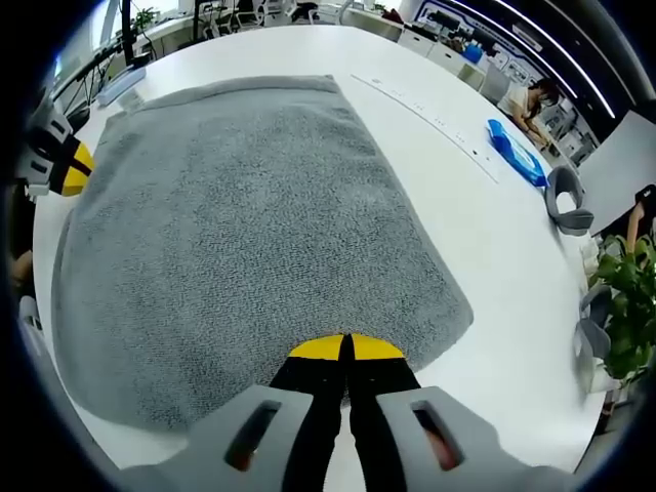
Query: Could you estimate how much farther the spot at (x=453, y=252) is from the camera than the spot at (x=188, y=243) in mm?
Result: 54 millimetres
Query: Which is farther out, the spot at (x=386, y=233) or the spot at (x=249, y=236)?
Result: The spot at (x=386, y=233)
Query: Tell me how far into the scene the spot at (x=243, y=384) sits, measured from the camera. (in mm)
Result: 90 millimetres
